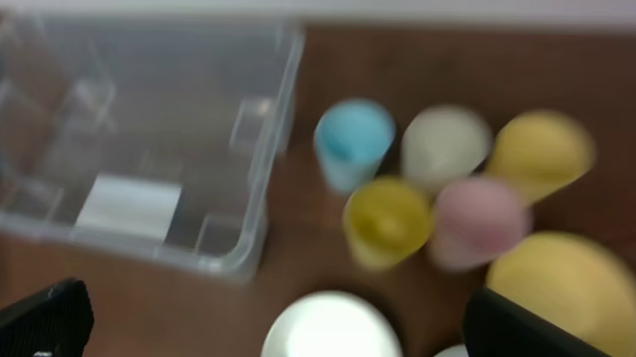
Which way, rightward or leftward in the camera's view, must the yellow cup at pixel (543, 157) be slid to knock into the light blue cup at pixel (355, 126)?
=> Leftward
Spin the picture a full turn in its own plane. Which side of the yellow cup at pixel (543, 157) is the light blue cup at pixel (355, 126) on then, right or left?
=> Left
